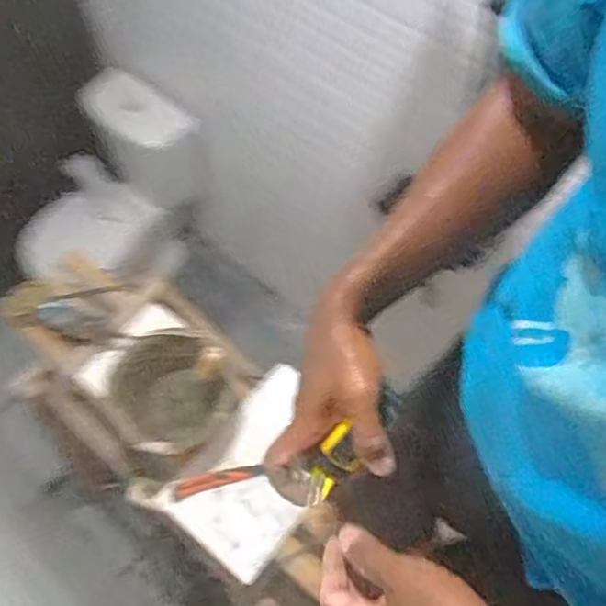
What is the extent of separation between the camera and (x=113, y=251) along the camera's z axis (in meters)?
2.01

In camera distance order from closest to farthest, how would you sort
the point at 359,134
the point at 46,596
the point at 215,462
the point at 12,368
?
the point at 215,462, the point at 359,134, the point at 46,596, the point at 12,368

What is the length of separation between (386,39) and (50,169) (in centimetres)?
108.6

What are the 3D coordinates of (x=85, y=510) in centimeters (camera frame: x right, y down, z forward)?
(-72.4, 69.3, 200.3)

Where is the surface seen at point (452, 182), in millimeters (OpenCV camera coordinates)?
(105, -85, 424)

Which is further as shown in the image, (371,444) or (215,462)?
(215,462)

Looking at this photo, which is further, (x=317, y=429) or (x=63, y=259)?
(x=63, y=259)

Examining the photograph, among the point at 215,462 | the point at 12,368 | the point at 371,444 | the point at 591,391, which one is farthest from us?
the point at 12,368

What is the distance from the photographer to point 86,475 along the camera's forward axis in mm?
2057

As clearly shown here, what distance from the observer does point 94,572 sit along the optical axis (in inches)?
75.84

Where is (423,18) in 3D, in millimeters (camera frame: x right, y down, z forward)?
(222, -523, 1105)

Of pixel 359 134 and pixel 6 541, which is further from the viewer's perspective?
pixel 6 541

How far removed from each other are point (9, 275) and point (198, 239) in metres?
0.66

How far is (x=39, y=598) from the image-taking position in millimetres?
1838

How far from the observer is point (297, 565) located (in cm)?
111.2

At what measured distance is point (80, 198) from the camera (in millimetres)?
1894

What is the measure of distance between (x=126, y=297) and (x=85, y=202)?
688 mm

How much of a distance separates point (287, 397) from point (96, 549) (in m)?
1.13

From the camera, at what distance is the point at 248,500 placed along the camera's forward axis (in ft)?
3.81

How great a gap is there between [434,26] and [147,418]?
91.5 cm

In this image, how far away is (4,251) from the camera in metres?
1.98

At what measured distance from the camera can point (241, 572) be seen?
1.11 metres

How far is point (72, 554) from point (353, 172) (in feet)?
4.90
